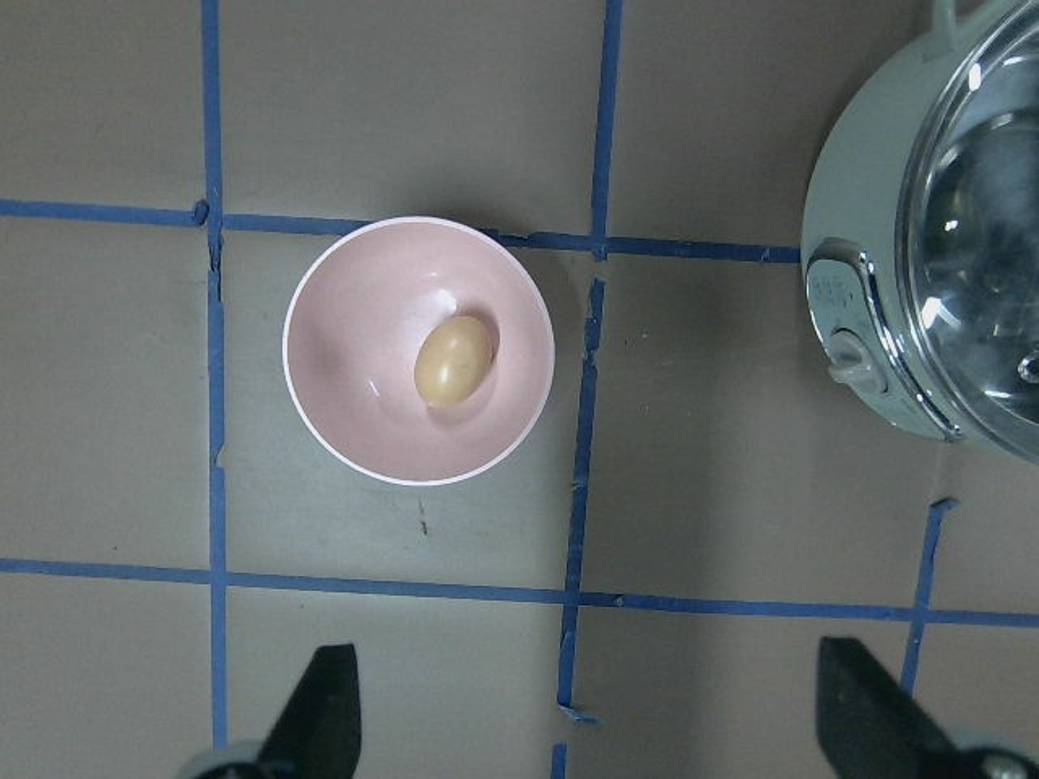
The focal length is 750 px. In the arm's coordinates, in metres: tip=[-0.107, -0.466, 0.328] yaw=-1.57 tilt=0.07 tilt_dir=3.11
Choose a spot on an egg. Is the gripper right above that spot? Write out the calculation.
Egg: pixel (452, 364)
Going straight down, the gripper lands at: (547, 413)
Gap right in the picture: about -0.057 m
Gap up in the picture: about 0.022 m
Picture right, in the arm's axes = (cos(yaw), sin(yaw)) = (cos(-1.57), sin(-1.57)) = (0.001, -1.000)
Picture up, in the arm's axes = (-sin(yaw), cos(yaw)) = (1.000, 0.001)
Move = gap right * picture right + gap up * picture up = -0.057 * (0.001, -1.000) + 0.022 * (1.000, 0.001) = (0.022, 0.057) m
New position = tip + move = (-0.107, -0.466) + (0.022, 0.057) = (-0.085, -0.409) m
Distance to move = sqrt(0.022^2 + 0.057^2) = 0.061 m
Lined up (within 0.02 m)? 0.061 >= 0.02, so no
